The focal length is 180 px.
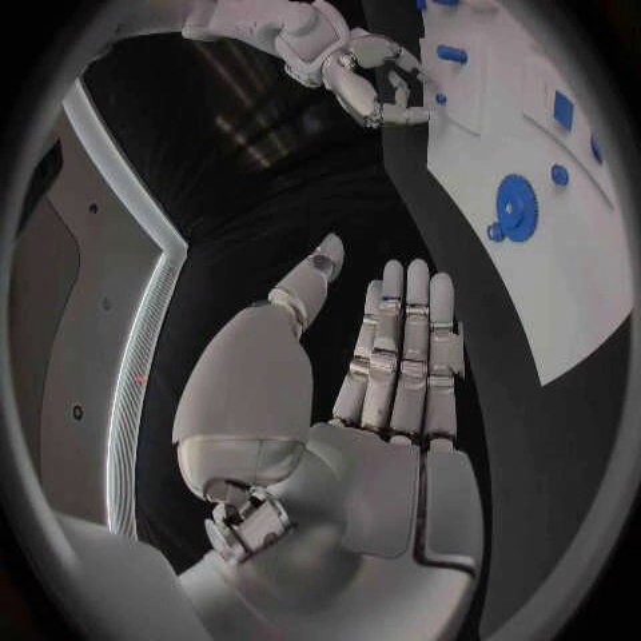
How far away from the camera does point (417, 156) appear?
34.3 centimetres

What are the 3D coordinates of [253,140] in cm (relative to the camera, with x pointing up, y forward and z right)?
(88.0, 86.0, -42.6)

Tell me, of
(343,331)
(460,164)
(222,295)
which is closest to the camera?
(460,164)

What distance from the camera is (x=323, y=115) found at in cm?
80.1

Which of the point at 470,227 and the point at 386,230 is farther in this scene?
the point at 386,230

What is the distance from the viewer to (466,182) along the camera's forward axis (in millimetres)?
197

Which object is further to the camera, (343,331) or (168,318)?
(168,318)

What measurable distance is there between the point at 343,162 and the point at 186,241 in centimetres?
139.6

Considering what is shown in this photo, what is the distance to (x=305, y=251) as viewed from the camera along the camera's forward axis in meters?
0.894

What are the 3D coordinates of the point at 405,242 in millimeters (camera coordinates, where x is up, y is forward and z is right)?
(290, 762, 379)

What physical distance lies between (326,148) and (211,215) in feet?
3.103

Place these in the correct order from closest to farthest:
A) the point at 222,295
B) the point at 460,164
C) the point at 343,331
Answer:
the point at 460,164
the point at 343,331
the point at 222,295

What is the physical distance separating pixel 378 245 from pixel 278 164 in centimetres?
80.3

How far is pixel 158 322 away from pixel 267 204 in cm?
110.0

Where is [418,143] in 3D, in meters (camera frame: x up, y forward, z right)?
(0.330, 0.313, 0.222)

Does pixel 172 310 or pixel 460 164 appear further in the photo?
pixel 172 310

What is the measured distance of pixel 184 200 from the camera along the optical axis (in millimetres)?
1035

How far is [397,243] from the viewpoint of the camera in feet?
2.524

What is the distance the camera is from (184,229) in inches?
47.50

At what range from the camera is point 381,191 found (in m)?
0.918

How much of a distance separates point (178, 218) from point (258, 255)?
2.935 ft

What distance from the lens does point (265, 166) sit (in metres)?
1.008

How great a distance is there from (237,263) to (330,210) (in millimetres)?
614
